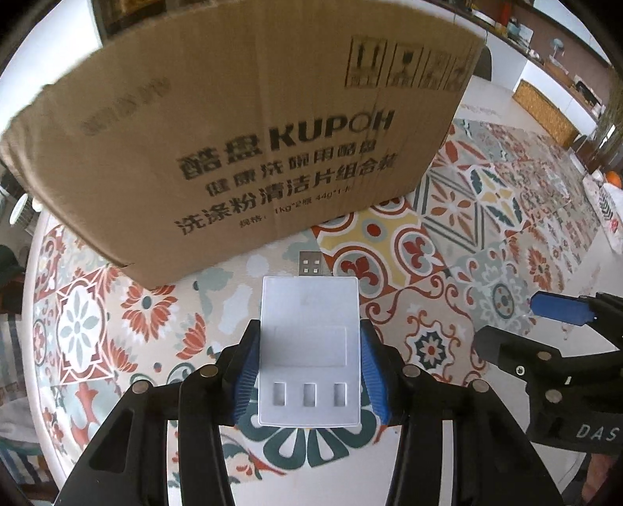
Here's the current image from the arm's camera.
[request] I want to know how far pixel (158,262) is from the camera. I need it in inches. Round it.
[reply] about 5 in
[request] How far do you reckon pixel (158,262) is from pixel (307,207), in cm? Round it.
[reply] about 10 cm
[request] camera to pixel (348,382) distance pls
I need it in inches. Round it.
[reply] about 4 in
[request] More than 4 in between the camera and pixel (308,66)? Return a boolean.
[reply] false
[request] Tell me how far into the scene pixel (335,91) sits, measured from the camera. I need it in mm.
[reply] about 81 mm
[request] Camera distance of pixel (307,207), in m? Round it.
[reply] about 0.15 m
